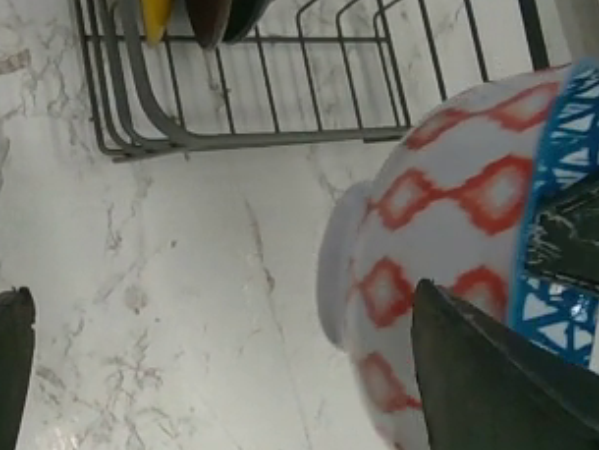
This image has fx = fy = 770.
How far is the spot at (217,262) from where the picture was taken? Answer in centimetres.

Estimated at 42.4 cm.

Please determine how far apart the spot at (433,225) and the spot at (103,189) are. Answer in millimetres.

They're about 270 mm apart.

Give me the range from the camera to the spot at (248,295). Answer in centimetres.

That's 43.2 cm.

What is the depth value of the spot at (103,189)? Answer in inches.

Approximately 15.5 in.

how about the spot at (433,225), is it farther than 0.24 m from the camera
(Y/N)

N.

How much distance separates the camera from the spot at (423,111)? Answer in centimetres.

Roughly 53.9 cm.

